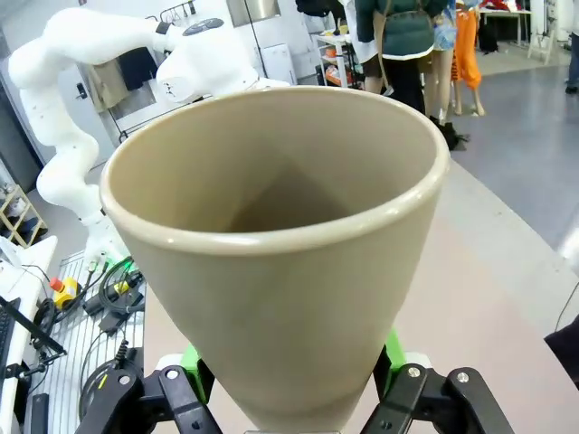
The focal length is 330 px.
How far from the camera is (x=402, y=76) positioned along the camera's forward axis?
171.3 centimetres

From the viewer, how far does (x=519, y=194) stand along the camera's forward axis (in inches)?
66.33

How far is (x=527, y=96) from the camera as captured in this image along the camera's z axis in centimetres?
257.9

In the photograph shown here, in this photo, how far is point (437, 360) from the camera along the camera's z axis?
15.38 inches

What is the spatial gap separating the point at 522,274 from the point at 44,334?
1.847 m

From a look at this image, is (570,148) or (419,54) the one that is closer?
(419,54)

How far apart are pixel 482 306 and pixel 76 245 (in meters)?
2.856

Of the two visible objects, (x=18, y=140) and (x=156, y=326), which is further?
(x=18, y=140)

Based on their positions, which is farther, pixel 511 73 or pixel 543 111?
pixel 511 73

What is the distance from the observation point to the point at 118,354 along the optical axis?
0.626m

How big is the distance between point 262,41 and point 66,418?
3952 mm

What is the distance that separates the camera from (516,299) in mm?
1233

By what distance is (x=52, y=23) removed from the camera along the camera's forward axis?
1.406 ft

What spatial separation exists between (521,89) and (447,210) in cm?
238.3

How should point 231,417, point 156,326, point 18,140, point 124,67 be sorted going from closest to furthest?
point 231,417
point 156,326
point 124,67
point 18,140

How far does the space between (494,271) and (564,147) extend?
5.084ft

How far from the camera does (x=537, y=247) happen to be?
1.390 m

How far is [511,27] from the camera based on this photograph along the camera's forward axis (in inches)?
146.08

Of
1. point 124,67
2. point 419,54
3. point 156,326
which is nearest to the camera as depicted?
point 156,326

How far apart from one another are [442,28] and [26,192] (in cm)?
523.1

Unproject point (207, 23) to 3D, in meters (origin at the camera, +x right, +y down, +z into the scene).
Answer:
(-0.126, -0.309, 0.414)

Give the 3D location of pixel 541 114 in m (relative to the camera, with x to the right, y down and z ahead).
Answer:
(2.339, -1.079, 2.290)

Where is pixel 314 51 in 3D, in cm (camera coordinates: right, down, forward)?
(28.2, -220.0, 364.5)
